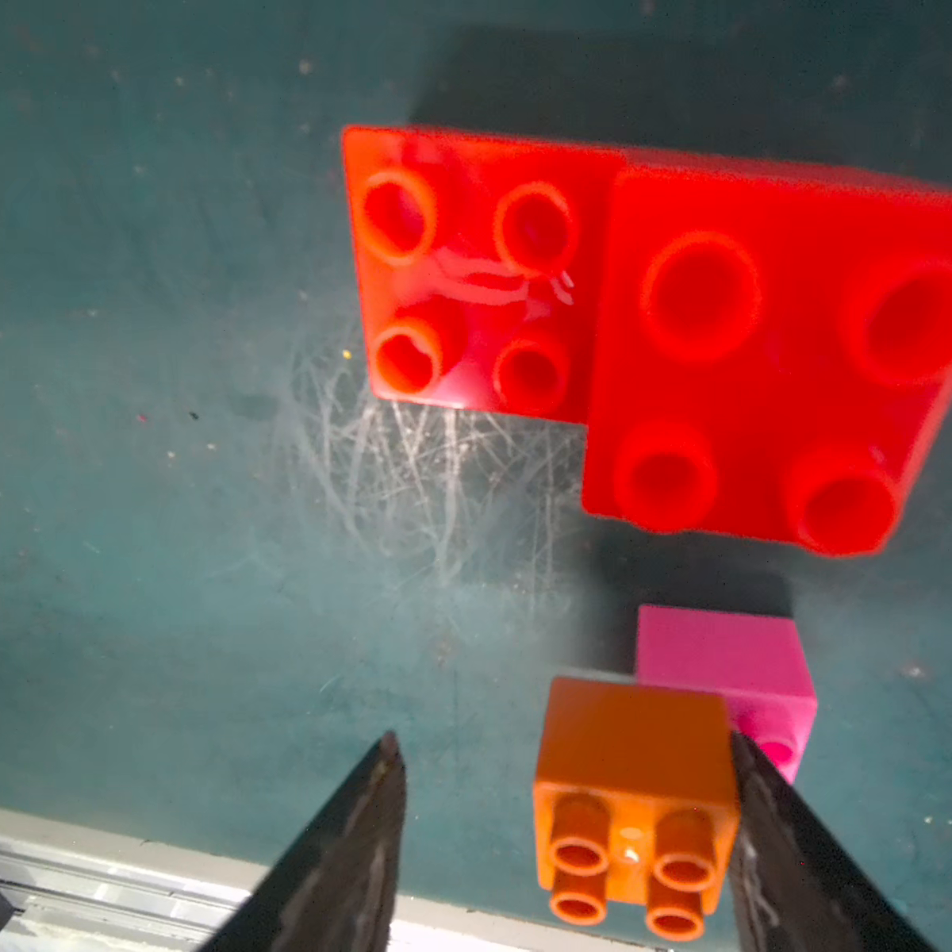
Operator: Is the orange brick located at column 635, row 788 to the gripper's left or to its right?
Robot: With respect to the fingers, the orange brick located at column 635, row 788 is located on the right.
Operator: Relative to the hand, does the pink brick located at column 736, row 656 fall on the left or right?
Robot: Aligning the TCP with the pink brick located at column 736, row 656 requires a shift to the right.
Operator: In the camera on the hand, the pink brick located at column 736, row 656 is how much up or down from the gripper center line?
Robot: According to the wrist camera, the pink brick located at column 736, row 656 sits relative to the claw's center line at 1.4 centimeters up.
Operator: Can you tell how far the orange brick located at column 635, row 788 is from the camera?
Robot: Relative to the camera, the orange brick located at column 635, row 788 sits at a depth of 8.1 centimeters.
